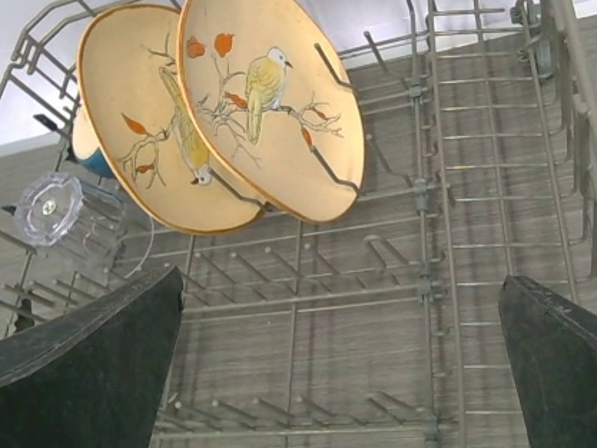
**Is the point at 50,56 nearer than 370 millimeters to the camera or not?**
No

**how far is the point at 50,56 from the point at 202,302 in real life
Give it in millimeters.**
I'd say 308 millimeters.

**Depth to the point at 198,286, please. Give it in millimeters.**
It's 523 millimeters away.

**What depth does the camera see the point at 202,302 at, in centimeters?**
Maybe 52.7 centimeters.

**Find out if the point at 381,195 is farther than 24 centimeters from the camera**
Yes

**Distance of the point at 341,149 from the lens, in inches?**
19.0 inches or so.

